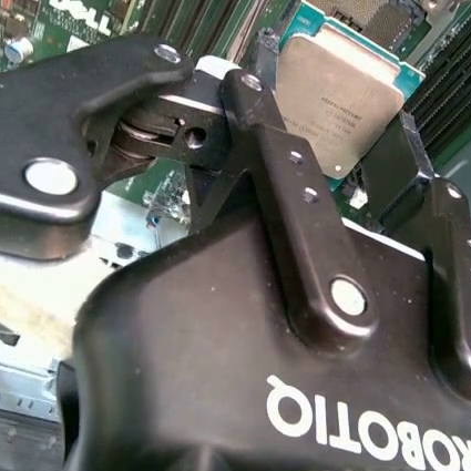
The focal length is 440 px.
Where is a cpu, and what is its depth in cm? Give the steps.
Location: (344, 81)
Edge pixels: (276, 60), (383, 130)
Size in pixels = sqrt((383 - 276)**2 + (130 - 60)**2) = 128 px
Real size ~ 4.7 cm
Depth = focal length * real size / size in pixels = 440 * 4.7 / 128 = 16.2 cm
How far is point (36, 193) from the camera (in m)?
0.07
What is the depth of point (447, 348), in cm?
8.2
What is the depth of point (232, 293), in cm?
7.2
